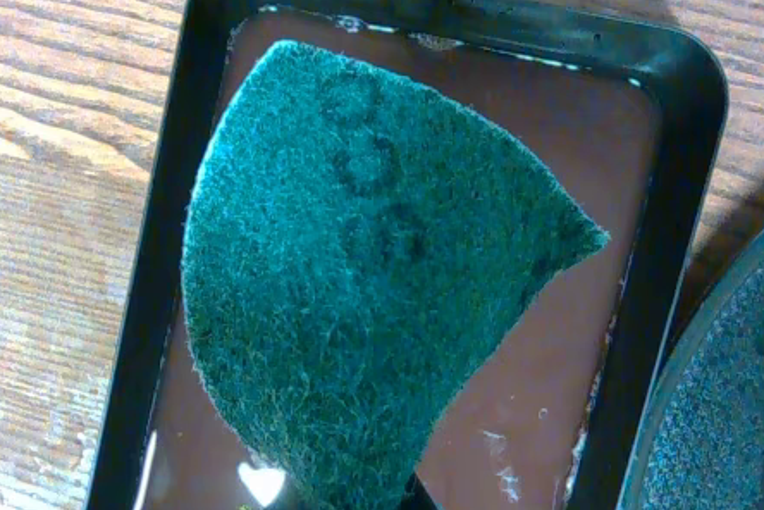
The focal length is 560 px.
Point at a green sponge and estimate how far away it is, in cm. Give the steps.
Position in the image: (386, 228)
Edge pixels: (195, 188), (463, 381)
Size in the image = sqrt((463 - 195)**2 + (381 - 188)**2) = 330 px
Real size ~ 4.6 cm
Depth = focal length * real size / size in the image = 560 * 4.6 / 330 = 7.8 cm
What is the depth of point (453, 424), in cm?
22.7
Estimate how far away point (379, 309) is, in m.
0.073
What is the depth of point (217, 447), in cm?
23.6
